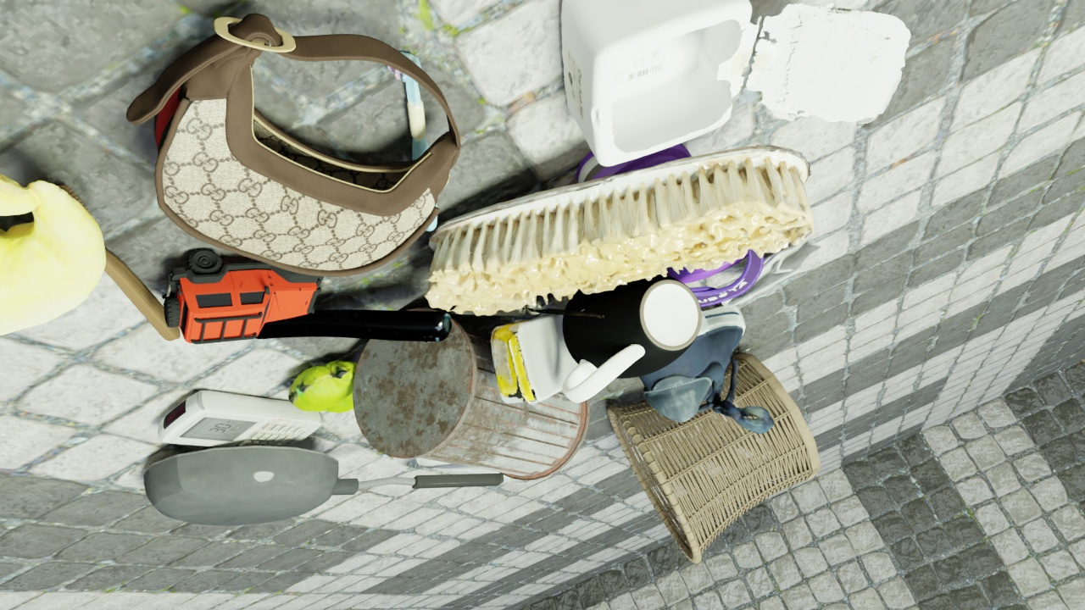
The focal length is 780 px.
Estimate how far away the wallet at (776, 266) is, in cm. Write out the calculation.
Opposite edges: (725, 304), (813, 242)
True size across the view: about 10.6 cm
Apparent size = sqrt((813 - 725)^2 + (304 - 242)^2) = 108 px
Distance = focal length * true size / apparent size = 780 * 10.6 / 108 = 76.6 cm
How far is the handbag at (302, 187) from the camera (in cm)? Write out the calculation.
Opposite edges: (127, 120), (454, 120)
True size across the view: about 17.3 cm
Apparent size = 454 - 127 = 327 px
Distance = focal length * true size / apparent size = 780 * 17.3 / 327 = 41.3 cm
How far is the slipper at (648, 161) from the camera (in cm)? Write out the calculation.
Opposite edges: (590, 151), (731, 298)
True size across the view: about 16.7 cm
Apparent size = sqrt((731 - 590)^2 + (298 - 151)^2) = 204 px
Distance = focal length * true size / apparent size = 780 * 16.7 / 204 = 63.9 cm
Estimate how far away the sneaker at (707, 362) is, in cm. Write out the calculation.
Opposite edges: (655, 411), (768, 411)
True size across the view: about 11.5 cm
Apparent size = 768 - 655 = 113 px
Distance = focal length * true size / apparent size = 780 * 11.5 / 113 = 79.4 cm
